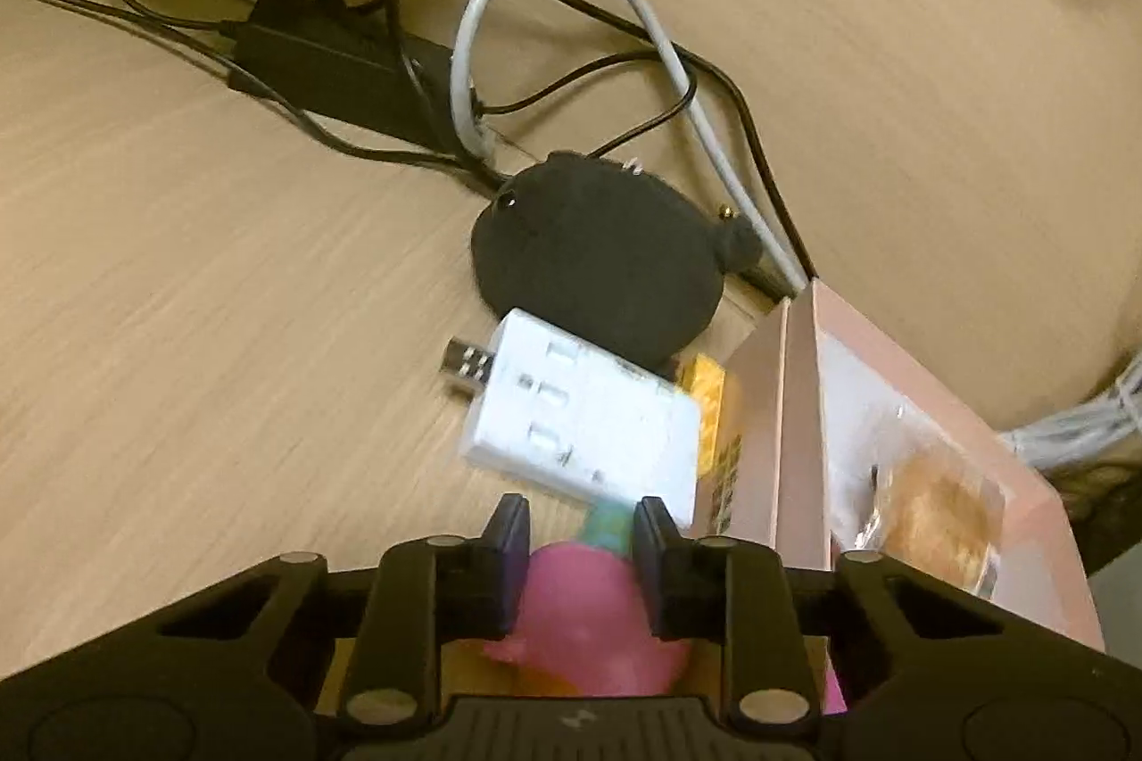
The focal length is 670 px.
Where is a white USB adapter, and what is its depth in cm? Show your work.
Pixel: (571, 419)
Edges: (551, 488), (598, 348)
Size in pixels = √((598 - 551)² + (488 - 348)²) = 148 px
Real size ≈ 4.8 cm
Depth = focal length × real size / size in pixels = 670 × 4.8 / 148 = 21.7 cm
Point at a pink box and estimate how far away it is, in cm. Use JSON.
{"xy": [819, 378], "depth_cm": 21.2}
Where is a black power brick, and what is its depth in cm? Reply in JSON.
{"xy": [338, 72], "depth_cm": 25.6}
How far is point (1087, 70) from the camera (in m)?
0.243
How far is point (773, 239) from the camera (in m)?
0.322
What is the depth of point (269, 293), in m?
0.194
